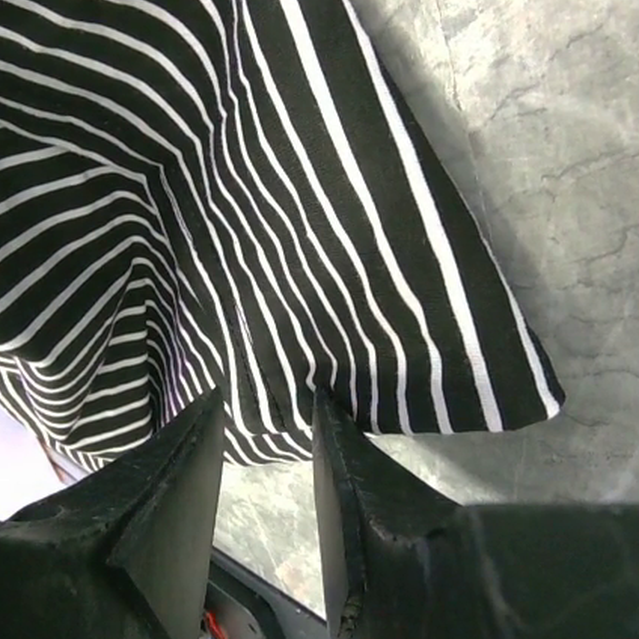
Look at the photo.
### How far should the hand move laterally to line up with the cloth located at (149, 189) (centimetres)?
3.6 cm left

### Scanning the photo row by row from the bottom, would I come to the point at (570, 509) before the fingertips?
yes

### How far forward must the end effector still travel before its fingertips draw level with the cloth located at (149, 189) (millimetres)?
62 mm

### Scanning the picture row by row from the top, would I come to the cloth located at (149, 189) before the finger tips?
yes

